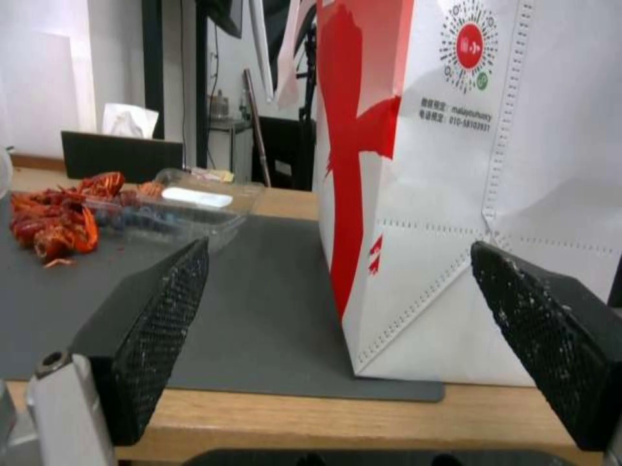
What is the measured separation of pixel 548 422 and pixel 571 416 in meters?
0.188

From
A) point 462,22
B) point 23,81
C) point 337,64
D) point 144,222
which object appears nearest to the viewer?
point 462,22

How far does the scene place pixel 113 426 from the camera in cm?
7.3

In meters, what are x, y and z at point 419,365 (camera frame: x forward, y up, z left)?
(0.240, -0.077, -0.085)

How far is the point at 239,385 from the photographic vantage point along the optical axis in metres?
0.230

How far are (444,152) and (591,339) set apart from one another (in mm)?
157

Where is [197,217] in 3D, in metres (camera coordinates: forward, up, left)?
(0.498, 0.019, 0.181)

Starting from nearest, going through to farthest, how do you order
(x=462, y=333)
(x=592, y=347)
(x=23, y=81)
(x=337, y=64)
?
1. (x=592, y=347)
2. (x=462, y=333)
3. (x=337, y=64)
4. (x=23, y=81)

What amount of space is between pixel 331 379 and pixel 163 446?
119 mm

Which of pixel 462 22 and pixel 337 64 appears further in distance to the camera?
pixel 337 64

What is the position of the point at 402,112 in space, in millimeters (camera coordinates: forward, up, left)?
(202, 59, -60)

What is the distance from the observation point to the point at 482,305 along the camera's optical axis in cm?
23.4

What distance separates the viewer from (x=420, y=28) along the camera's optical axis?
193mm

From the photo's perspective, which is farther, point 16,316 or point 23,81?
point 23,81

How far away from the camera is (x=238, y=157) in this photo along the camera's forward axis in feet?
6.694

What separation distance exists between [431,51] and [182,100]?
122.4 centimetres

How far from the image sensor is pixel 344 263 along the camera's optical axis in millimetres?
267

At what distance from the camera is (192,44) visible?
4.054 ft

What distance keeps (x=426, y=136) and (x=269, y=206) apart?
487 millimetres

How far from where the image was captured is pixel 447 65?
200 millimetres

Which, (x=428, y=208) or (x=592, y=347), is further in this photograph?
(x=428, y=208)

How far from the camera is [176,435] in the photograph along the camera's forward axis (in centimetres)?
19.7

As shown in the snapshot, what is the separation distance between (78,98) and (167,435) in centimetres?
78.2
